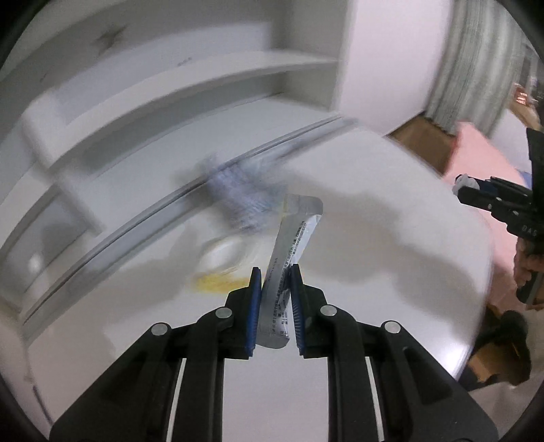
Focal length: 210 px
Query: Estimate how far pixel column 186, row 334 lies from pixel column 318, row 140 in the physical scene.
Result: Around 337 mm
Query: I need the actual distance from pixel column 281, row 48 to pixel column 182, row 305, not the on-screen one.
Result: Around 518 mm
Query: Tell me if pixel column 182, row 305 is nearer to the camera than 400 mm. (Y/N)
Result: Y
Query: Which is nearer to the camera, would you say: pixel column 318, row 140 or pixel column 186, row 334?
Result: Pixel column 186, row 334
Query: Pixel column 169, row 214 — depth?
Result: Around 230 mm
Query: From the camera's point of view, which is nearer: pixel column 188, row 339 or pixel column 281, row 48?
Result: Pixel column 188, row 339
Query: Report the depth value at pixel column 234, row 285.
Result: Around 188 mm
